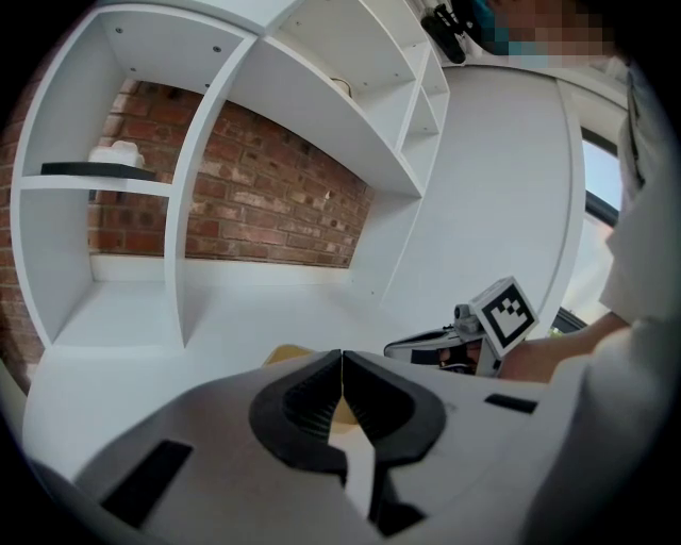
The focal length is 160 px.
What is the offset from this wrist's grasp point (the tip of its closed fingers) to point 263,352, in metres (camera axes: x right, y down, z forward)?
(-0.161, 0.109, 0.169)

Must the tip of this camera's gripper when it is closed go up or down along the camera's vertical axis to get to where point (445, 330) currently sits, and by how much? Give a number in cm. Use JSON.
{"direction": "down", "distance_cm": 3.7}

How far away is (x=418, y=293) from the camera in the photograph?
0.646 meters

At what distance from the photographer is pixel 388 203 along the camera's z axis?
2.316 feet

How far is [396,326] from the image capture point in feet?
1.915

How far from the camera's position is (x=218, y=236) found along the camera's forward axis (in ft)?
1.429

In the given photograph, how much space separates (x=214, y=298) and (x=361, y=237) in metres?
0.673

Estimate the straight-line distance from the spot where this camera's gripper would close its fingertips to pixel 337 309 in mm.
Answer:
461

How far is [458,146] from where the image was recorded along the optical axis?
0.597 m

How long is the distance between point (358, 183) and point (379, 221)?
0.785 feet

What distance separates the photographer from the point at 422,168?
58.0 centimetres

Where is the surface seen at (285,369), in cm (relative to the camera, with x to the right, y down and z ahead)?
(-2.7, 4.9, 7.0)

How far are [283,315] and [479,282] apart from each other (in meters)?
0.804

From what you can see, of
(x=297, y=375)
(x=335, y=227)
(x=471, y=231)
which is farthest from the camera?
(x=335, y=227)

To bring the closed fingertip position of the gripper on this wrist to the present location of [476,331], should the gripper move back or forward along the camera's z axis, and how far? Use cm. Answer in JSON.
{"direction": "forward", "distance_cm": 3.9}

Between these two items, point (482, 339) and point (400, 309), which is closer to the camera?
point (482, 339)

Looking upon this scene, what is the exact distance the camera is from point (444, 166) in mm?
586

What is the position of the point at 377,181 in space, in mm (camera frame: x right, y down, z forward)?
(154, -380, 622)

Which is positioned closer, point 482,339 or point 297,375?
point 297,375

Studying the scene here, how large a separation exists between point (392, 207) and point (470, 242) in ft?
1.253

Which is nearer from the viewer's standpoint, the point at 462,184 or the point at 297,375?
the point at 297,375

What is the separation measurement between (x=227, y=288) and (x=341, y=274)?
0.516m

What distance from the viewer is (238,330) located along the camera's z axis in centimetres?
30.4

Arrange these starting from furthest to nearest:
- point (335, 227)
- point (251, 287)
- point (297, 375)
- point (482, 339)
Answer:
point (335, 227) → point (251, 287) → point (482, 339) → point (297, 375)

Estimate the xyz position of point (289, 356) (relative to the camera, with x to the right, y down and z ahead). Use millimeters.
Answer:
(-88, 149, 253)

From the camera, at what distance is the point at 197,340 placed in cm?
22.9

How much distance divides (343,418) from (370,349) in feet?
0.737
